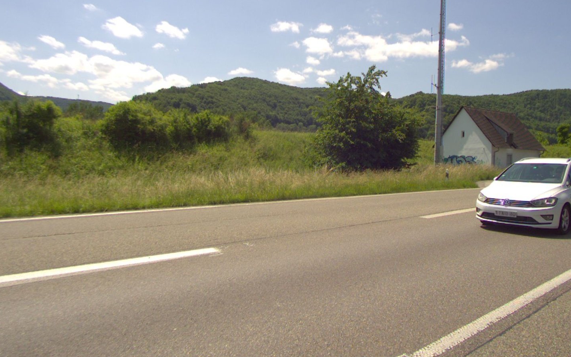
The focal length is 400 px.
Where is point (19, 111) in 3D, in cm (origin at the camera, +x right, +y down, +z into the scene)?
(-1525, -372, 2382)

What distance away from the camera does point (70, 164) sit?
2356 cm

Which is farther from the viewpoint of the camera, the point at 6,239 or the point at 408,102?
the point at 408,102

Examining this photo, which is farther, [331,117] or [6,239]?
[331,117]

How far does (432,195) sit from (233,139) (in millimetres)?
20260

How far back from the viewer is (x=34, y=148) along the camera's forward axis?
23880 millimetres

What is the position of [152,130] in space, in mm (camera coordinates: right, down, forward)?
(-9525, -3327, 29322)

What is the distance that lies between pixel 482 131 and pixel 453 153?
4.09 meters

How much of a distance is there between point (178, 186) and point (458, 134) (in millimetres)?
35857

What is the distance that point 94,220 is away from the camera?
1013 cm

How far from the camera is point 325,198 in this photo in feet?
49.6

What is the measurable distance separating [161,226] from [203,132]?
23.1m

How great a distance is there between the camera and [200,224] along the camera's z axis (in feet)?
30.6

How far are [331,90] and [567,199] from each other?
77.0 feet

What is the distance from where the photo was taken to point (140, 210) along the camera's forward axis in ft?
38.9

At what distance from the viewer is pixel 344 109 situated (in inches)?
1132

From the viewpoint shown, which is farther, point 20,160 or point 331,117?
point 331,117

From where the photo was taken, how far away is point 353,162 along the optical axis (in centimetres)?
2835

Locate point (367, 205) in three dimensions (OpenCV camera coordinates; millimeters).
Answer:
(2611, 823, 12511)

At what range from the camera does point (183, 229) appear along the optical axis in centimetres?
863

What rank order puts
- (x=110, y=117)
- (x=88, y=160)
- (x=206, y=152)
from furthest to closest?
(x=206, y=152) → (x=110, y=117) → (x=88, y=160)

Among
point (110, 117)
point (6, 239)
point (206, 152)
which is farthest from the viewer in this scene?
point (206, 152)

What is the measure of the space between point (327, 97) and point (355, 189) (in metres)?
14.5
